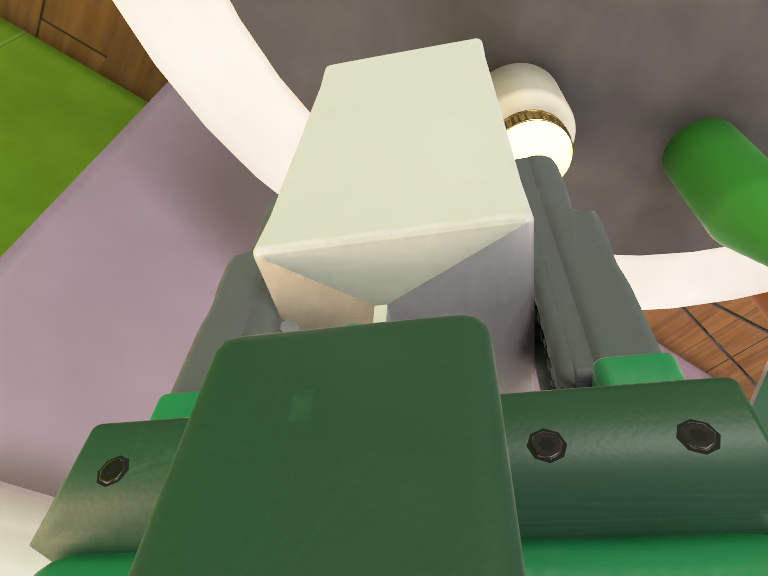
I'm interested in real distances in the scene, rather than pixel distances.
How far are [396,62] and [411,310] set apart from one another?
0.11 metres

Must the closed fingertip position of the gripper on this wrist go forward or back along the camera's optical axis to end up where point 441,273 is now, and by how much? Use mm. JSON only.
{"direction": "back", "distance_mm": 69}

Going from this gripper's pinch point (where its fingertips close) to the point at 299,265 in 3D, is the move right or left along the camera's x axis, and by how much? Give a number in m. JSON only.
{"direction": "left", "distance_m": 0.025}

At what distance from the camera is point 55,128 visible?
101.4cm

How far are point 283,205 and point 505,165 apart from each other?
48 mm

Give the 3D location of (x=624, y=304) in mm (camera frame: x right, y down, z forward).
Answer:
(43, 3, 95)

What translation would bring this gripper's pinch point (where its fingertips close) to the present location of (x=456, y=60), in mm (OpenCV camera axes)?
(14, -49, 6)

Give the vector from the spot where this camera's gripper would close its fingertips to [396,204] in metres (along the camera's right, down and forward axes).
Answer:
(-0.006, 0.005, -0.052)

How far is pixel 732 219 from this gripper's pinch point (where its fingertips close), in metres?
0.31

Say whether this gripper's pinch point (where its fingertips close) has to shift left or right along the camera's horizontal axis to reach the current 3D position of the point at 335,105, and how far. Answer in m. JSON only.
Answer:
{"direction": "left", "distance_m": 0.023}

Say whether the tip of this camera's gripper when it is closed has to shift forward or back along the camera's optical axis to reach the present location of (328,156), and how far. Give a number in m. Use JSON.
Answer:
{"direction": "back", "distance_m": 0.029}

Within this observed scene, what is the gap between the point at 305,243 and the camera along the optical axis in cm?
10.1

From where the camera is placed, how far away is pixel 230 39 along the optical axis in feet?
1.35

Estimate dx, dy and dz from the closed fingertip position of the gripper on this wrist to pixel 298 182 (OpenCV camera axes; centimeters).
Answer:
(-2.8, -0.3, -3.5)

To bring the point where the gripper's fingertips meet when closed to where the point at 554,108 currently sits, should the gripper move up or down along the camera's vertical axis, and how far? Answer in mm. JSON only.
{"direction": "up", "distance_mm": 104}

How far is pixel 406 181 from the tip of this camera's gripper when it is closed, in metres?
0.04

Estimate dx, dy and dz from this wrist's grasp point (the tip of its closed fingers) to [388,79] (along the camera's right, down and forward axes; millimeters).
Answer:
(-7, -42, 4)

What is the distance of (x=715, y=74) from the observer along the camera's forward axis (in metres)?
0.41

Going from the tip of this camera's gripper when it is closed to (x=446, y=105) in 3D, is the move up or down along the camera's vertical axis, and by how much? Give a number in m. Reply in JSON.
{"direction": "up", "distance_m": 0.026}
